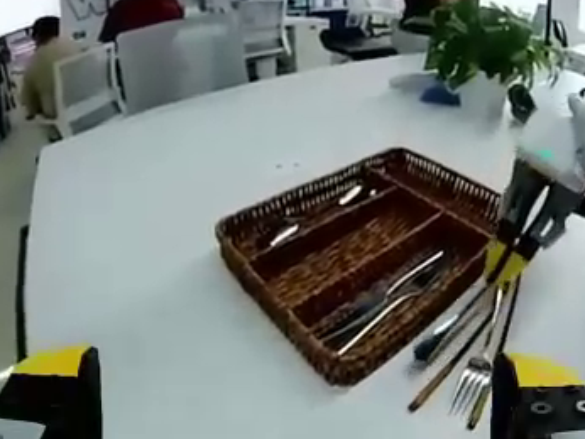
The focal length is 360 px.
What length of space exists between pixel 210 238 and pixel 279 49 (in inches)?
103.87

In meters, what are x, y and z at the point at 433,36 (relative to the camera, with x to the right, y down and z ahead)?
(0.363, -0.462, 0.772)

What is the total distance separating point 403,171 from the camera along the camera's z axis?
0.589 m

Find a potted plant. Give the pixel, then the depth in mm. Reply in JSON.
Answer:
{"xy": [482, 48], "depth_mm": 682}

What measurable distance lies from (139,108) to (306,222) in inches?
35.62

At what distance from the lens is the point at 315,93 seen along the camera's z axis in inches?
39.21

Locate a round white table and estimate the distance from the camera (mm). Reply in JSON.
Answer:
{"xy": [180, 252], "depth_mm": 484}

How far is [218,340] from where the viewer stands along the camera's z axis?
36.5 centimetres

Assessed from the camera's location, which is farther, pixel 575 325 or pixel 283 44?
pixel 283 44

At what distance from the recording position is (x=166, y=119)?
919 mm

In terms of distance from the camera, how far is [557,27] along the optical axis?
2.307 m

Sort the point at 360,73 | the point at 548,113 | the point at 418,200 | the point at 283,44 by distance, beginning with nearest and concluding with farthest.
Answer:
the point at 548,113, the point at 418,200, the point at 360,73, the point at 283,44

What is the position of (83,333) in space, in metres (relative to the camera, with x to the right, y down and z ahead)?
(-0.249, 0.143, 0.360)

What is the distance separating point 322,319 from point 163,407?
19.0 cm

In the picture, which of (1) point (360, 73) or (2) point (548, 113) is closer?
(2) point (548, 113)

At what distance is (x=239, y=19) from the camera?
115.5cm

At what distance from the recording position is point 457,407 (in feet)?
0.922

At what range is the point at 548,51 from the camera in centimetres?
68.1

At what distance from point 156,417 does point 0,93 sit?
4387 mm
